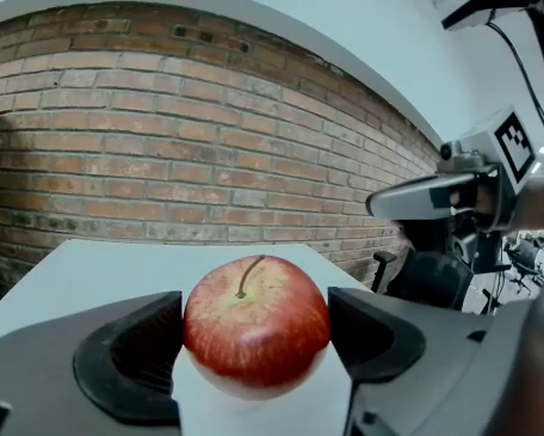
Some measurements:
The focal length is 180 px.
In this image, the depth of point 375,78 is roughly 50cm.
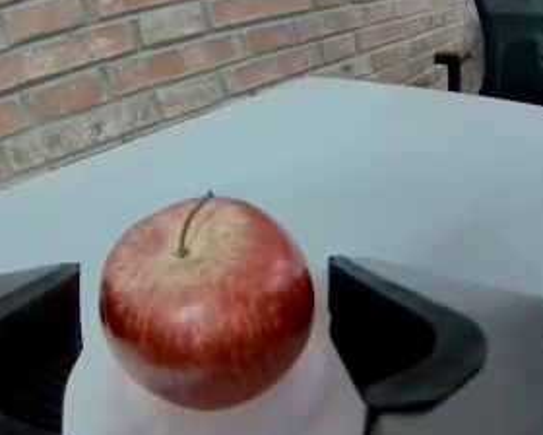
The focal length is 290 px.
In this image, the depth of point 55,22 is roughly 26cm.
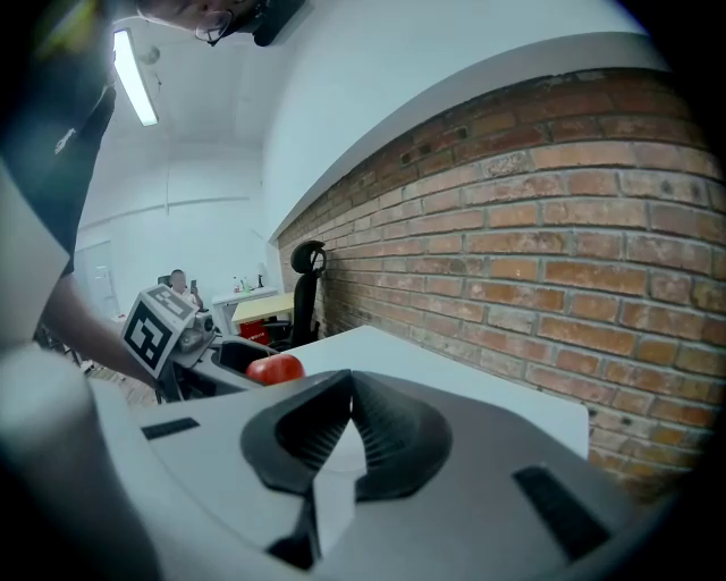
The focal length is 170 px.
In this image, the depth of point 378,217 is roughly 60cm.
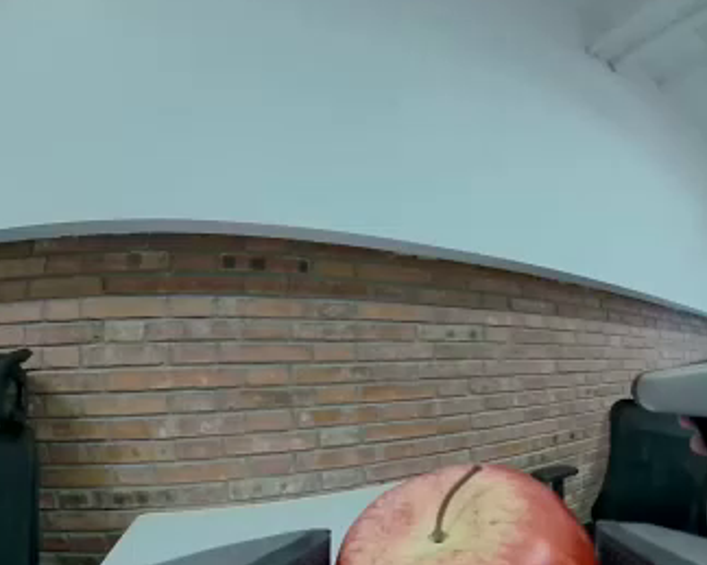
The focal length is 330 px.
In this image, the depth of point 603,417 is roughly 105cm.
